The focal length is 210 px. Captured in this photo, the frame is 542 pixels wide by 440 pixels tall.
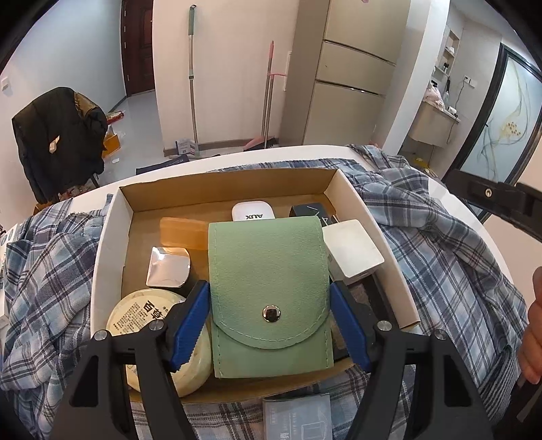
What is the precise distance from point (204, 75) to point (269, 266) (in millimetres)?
1476

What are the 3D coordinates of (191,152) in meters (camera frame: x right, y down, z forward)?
(-0.618, -0.533, 1.494)

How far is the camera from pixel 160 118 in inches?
49.52

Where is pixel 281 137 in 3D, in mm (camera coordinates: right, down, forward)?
(81, -677, 1612)

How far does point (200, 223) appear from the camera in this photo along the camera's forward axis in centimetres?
13.7

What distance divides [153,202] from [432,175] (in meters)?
2.774

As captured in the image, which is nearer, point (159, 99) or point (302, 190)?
point (302, 190)

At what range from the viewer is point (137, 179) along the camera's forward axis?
249 millimetres

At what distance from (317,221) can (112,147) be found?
220.8 cm

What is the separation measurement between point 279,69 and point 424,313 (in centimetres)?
157.9

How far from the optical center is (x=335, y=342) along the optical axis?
5.18 inches

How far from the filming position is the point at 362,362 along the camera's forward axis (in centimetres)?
6.0

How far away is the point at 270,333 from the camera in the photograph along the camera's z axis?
100 mm

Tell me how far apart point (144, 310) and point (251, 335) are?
2.57 inches

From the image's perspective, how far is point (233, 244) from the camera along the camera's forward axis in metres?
0.120

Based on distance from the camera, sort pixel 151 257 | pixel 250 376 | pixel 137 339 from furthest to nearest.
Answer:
pixel 151 257, pixel 250 376, pixel 137 339

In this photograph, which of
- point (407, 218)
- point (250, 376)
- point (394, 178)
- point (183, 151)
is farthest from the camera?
point (183, 151)

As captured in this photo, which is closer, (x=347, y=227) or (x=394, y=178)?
(x=347, y=227)

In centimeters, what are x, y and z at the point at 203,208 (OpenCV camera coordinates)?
(-7.0, -1.3, 20.9)

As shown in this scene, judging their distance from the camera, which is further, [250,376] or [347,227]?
[347,227]

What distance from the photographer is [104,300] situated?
10.9 centimetres

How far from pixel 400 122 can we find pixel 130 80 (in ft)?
13.868

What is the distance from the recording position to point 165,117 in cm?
126.0
